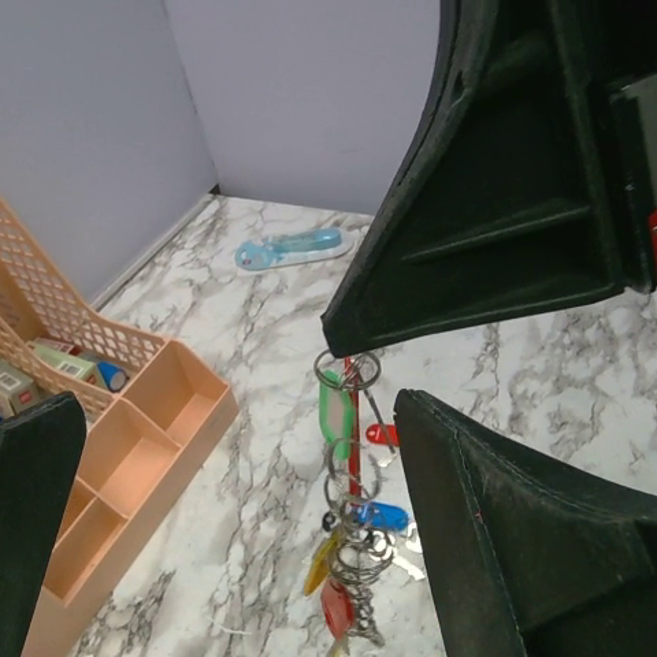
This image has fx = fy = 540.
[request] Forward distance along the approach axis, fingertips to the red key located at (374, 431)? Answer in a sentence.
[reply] The forward offset of the red key located at (374, 431) from the gripper's fingertips along the gripper's axis is 18.1 centimeters.
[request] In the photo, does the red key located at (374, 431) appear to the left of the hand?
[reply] no
